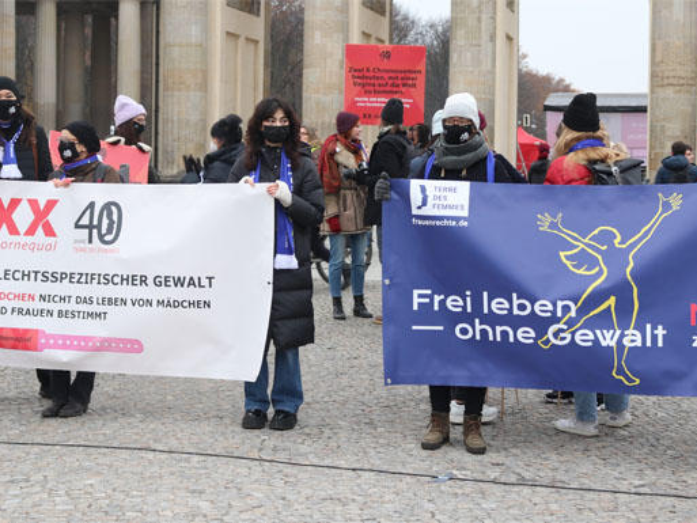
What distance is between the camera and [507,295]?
25.7 feet

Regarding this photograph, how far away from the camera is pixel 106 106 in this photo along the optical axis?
177 ft

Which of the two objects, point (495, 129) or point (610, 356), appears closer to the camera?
point (610, 356)

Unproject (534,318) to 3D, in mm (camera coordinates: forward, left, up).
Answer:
(7806, -1021, -313)

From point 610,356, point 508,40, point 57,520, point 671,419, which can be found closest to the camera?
point 57,520

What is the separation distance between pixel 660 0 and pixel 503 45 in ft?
16.3

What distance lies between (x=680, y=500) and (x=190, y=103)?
27.7 metres

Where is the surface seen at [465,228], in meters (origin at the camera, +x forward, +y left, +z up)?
(7.95, -0.65, 0.18)

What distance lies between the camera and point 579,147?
844 cm

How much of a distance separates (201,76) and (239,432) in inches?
1014

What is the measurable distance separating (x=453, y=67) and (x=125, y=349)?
77.2 ft

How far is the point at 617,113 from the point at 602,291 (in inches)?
1684

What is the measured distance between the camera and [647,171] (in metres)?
30.1

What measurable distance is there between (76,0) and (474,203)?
46610 mm

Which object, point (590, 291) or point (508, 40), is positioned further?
point (508, 40)

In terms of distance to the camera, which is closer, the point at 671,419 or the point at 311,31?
the point at 671,419

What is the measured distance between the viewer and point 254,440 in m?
8.28

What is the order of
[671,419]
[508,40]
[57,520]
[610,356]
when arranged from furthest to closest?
1. [508,40]
2. [671,419]
3. [610,356]
4. [57,520]

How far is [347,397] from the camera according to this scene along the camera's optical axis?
991cm

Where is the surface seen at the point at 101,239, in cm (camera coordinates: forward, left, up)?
(870, 150, 13)

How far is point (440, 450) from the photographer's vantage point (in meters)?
8.11

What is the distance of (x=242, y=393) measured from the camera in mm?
10013

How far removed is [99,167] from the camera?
9.17 meters
